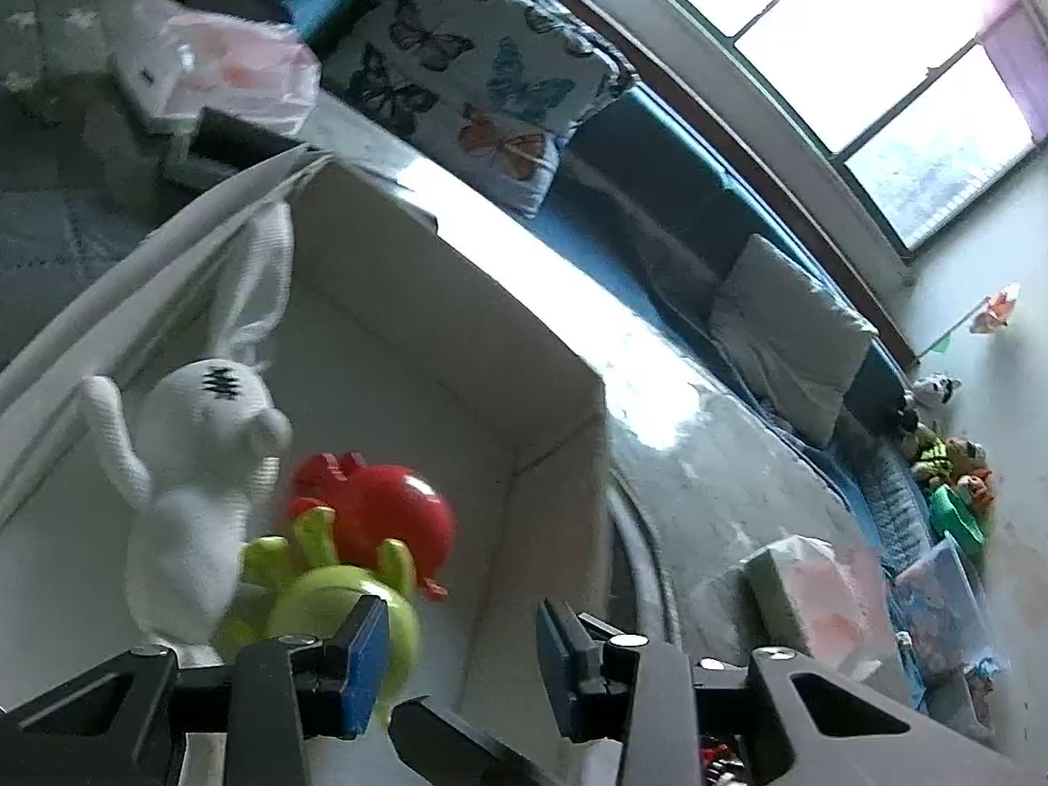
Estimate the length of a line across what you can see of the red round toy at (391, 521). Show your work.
Actual size ~ 6.7 cm
Edges: (293, 479), (452, 548)
Apparent size = sqrt((452 - 293)**2 + (548 - 479)**2) = 173 px
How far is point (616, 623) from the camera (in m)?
0.366
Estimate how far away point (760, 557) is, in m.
0.472
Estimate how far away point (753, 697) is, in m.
0.085
